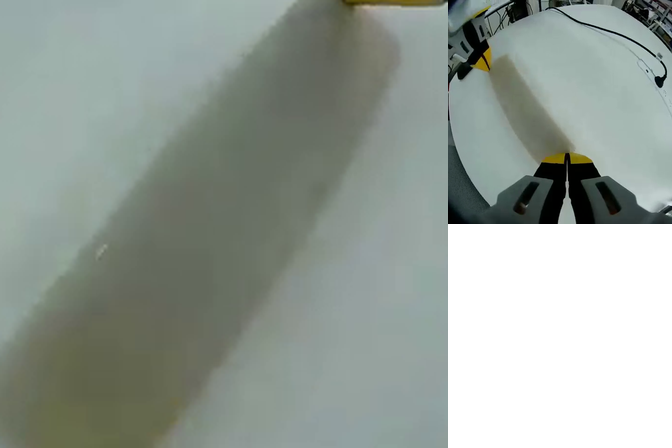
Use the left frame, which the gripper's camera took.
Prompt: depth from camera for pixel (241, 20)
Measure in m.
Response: approx. 0.184 m

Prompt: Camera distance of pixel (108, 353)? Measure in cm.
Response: approx. 13.7 cm

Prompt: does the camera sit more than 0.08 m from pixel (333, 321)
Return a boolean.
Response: true

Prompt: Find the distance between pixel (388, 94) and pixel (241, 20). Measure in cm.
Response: approx. 9.0 cm

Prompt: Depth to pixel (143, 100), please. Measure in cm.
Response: approx. 15.9 cm

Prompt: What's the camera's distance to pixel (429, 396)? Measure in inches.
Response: approx. 7.6 in

